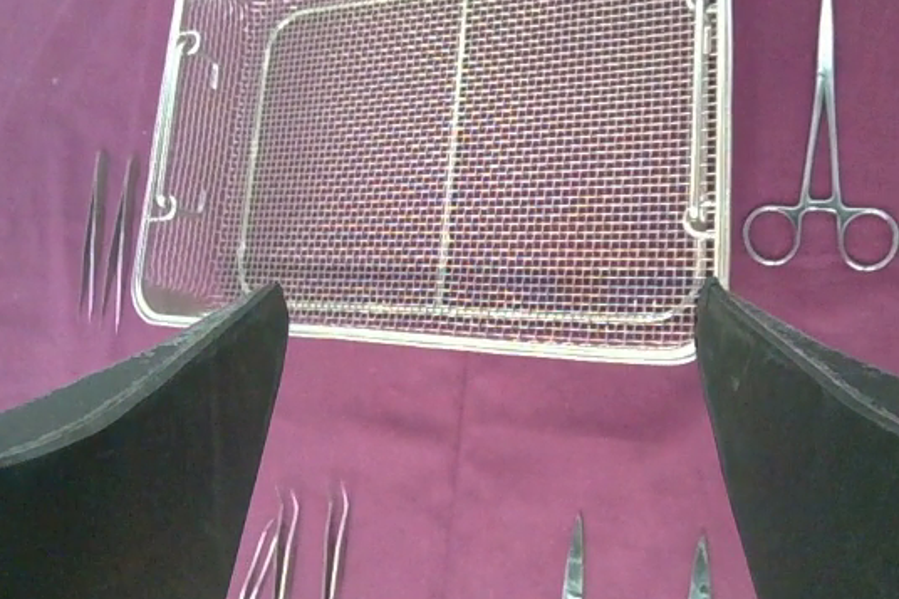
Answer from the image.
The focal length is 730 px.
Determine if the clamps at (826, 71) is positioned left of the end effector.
no

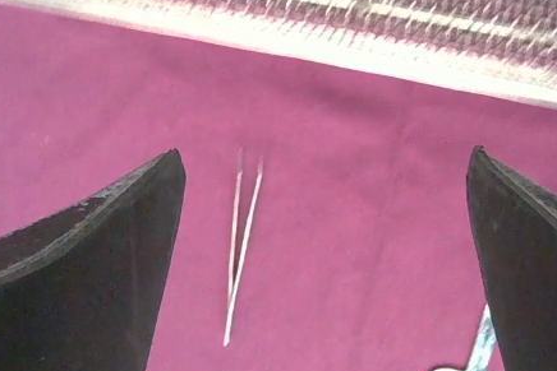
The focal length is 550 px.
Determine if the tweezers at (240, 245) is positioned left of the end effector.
yes

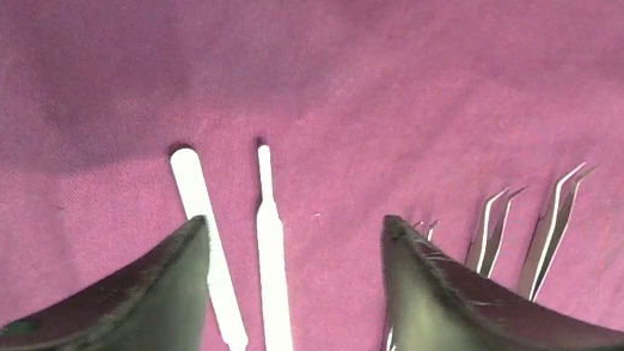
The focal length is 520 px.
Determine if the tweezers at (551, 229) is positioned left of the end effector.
no

